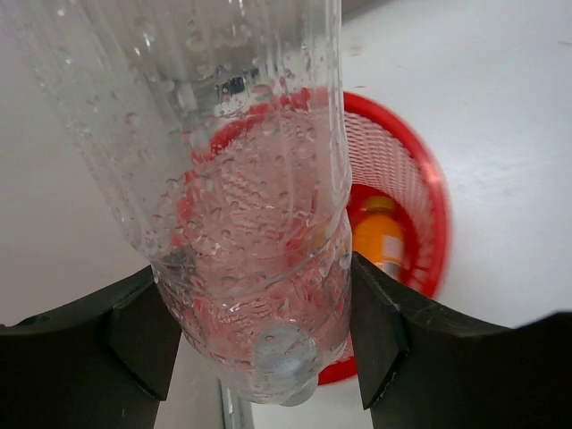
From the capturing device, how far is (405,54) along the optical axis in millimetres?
505

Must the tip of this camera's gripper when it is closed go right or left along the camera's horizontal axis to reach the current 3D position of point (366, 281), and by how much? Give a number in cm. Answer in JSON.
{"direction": "right", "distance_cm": 3.2}

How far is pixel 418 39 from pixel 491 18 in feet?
0.297

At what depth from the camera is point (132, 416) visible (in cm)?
9.1

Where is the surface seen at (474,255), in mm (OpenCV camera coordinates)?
(239, 46, 426)

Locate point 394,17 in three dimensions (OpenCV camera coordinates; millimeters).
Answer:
(173, -301, 522)

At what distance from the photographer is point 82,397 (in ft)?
0.230

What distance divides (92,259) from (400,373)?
0.459m

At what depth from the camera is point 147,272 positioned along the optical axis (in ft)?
0.374

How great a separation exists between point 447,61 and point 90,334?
54.3 centimetres

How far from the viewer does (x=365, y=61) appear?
53.2 cm

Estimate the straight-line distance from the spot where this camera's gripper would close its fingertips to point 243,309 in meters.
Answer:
0.038

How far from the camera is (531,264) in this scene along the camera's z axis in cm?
39.9

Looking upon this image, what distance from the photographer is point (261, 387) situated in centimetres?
13.1

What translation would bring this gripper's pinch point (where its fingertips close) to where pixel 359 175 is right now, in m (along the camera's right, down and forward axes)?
(0.106, -0.069, 0.289)

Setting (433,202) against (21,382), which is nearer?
(21,382)

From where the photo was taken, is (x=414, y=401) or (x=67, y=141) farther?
(x=67, y=141)

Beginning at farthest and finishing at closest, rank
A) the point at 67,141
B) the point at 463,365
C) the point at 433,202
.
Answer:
the point at 67,141 → the point at 433,202 → the point at 463,365

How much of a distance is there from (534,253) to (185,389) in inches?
20.14

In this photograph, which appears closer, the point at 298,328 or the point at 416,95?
the point at 298,328

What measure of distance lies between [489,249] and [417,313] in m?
0.407

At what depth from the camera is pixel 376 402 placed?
3.68 inches

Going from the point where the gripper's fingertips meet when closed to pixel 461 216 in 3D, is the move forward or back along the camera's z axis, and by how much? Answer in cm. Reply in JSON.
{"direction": "forward", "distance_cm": 29.0}

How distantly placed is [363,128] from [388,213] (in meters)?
0.167

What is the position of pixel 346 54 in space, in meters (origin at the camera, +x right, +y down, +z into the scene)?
(0.105, -0.256, 0.548)

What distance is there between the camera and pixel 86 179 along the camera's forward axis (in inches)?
18.55

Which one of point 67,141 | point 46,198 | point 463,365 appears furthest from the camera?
point 67,141
